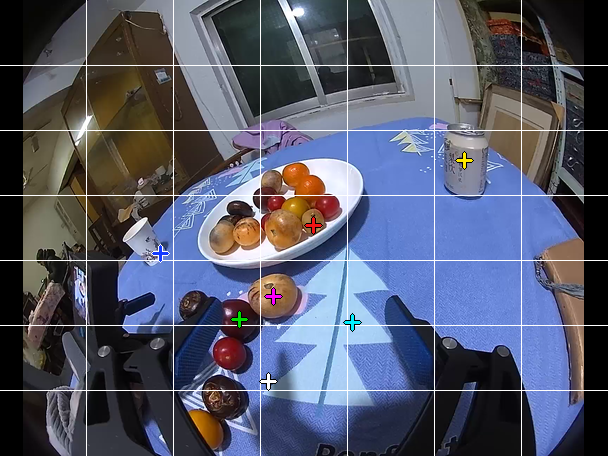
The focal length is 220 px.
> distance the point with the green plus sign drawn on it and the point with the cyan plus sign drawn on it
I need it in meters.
0.100 m
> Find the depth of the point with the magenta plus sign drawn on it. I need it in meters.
0.184 m
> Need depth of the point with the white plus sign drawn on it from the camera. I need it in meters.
0.153 m
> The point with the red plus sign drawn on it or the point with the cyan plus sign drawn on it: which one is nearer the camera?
the point with the cyan plus sign drawn on it
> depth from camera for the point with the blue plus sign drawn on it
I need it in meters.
0.379 m
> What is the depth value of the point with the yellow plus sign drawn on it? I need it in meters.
0.198 m
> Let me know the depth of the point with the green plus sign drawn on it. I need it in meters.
0.178 m
